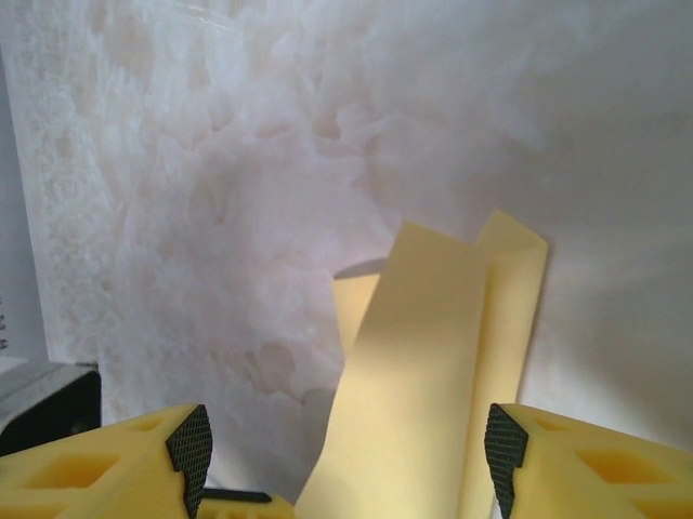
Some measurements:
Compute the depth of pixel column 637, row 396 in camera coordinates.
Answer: ~0.095 m
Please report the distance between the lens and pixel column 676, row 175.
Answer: ~0.085 m
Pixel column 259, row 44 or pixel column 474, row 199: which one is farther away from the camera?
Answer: pixel column 259, row 44
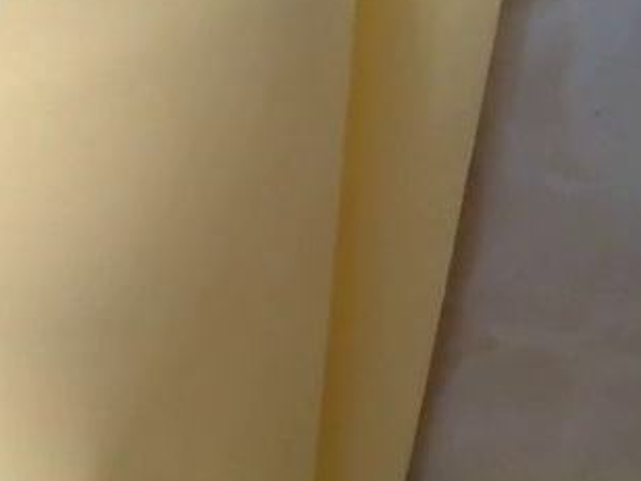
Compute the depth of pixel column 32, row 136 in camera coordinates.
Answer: ~0.109 m
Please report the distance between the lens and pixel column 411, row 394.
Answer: ~0.091 m
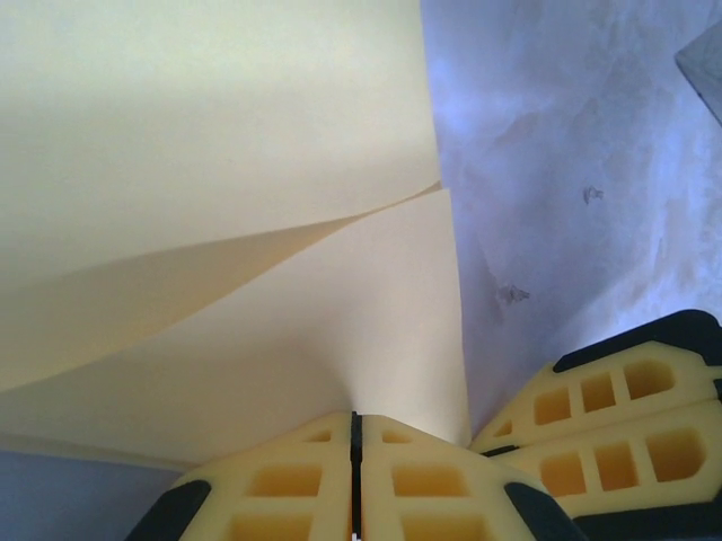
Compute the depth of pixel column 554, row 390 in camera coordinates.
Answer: ~0.117 m
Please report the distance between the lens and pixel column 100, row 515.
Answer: ~0.067 m
